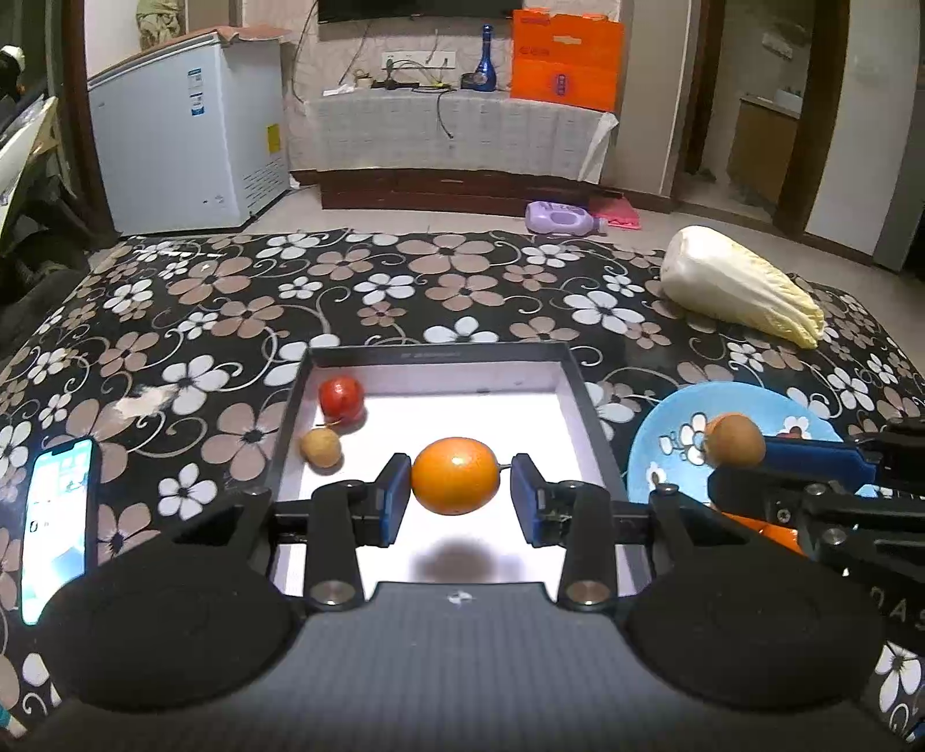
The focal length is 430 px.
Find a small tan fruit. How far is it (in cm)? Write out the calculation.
Location: (319, 447)
Edges: (316, 426), (325, 471)
Size in the image = √((325 - 316)² + (471 - 426)²) = 46 px
Actual size ≈ 2.7 cm
Distance from the camera = focal length · actual size / size in the image = 430 · 2.7 / 46 = 25.2 cm
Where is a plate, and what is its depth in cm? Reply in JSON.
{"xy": [671, 423], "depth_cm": 25.9}
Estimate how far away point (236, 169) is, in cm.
147.7
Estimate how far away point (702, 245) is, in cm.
36.2
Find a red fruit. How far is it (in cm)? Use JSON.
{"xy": [341, 395], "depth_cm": 26.1}
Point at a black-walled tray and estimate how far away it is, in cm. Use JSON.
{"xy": [440, 353], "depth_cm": 28.3}
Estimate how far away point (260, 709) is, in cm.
3.5
